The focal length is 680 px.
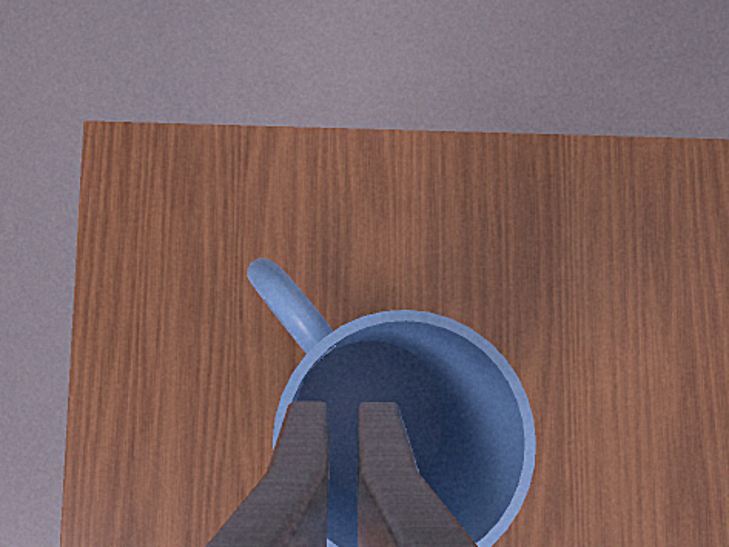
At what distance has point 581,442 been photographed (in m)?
0.298

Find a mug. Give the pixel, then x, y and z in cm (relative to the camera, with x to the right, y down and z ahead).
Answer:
[435,398], at (3.0, 5.4, 29.2)

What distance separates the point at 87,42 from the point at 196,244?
0.105 m

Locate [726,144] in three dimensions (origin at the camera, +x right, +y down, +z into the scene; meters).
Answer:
(0.169, -0.060, 0.324)

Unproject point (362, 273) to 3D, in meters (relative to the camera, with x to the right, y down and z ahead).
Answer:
(-0.001, 0.000, 0.302)

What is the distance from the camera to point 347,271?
30.1cm

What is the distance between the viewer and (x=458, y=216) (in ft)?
1.013

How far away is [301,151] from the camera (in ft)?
1.010

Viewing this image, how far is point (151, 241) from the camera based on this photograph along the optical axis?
0.297 metres

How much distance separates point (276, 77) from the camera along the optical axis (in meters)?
0.312

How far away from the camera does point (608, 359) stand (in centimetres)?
30.4

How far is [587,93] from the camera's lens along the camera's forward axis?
323mm
